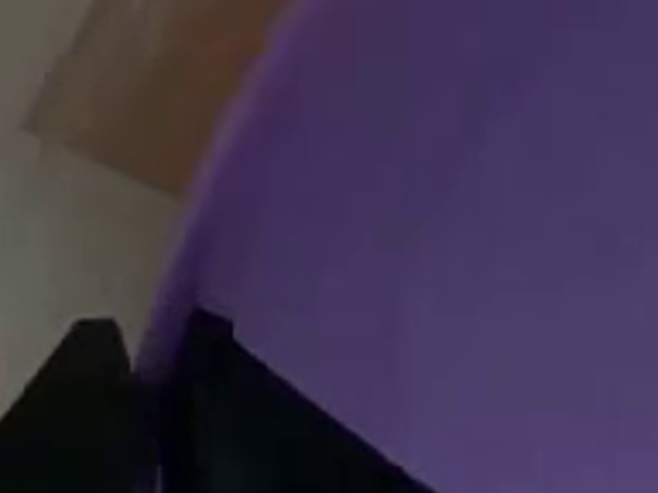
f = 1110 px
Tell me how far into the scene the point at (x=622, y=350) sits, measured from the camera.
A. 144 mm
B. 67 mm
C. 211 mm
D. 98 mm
A.
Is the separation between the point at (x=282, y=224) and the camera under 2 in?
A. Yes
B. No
B.
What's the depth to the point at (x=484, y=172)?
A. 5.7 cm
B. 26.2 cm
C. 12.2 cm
C.
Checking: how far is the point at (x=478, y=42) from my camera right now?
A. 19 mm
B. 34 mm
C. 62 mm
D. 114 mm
D.
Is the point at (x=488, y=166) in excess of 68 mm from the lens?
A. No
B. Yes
B.
